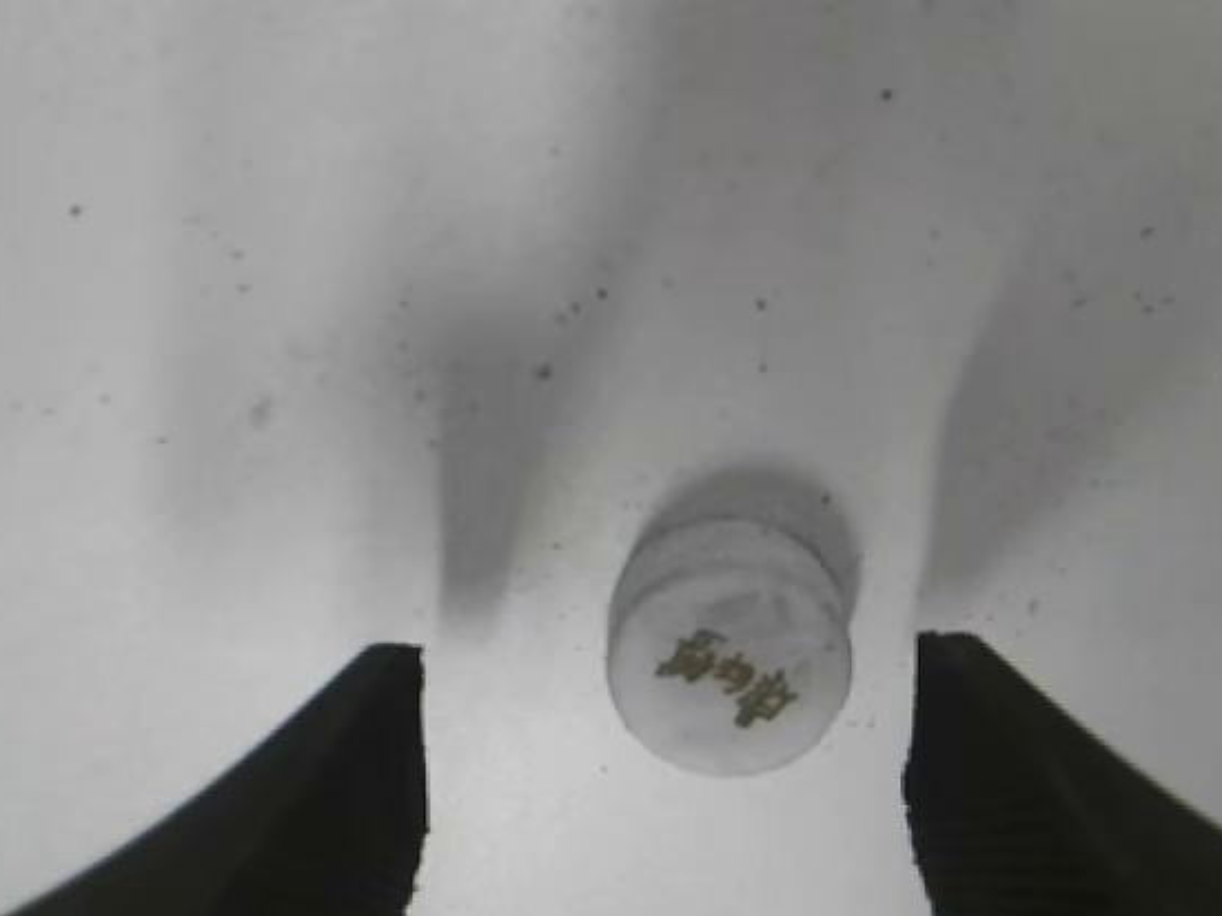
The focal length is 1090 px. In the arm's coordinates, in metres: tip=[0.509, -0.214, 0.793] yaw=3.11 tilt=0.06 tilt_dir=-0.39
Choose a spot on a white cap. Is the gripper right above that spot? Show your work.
White cap: pixel (730, 644)
Spot straight below the gripper: (675, 681)
Offset right in the picture: about 0.007 m
Offset up in the picture: about 0.005 m
Picture right, in the arm's axes = (cos(yaw), sin(yaw)) = (cos(3.11), sin(3.11)) = (-1.000, 0.032)
Picture up, in the arm's axes = (-sin(yaw), cos(yaw)) = (-0.032, -1.000)
Move = offset right * picture right + offset up * picture up = 0.007 * (-1.000, 0.032) + 0.005 * (-0.032, -1.000) = (-0.007, -0.005) m
Target = tip + move = (0.509, -0.214) + (-0.007, -0.005) = (0.502, -0.219) m
Length of the move = sqrt((-0.007)^2 + (-0.005)^2) = 0.009 m
Lined up (within 0.02 m)? 0.009 < 0.02, so yes
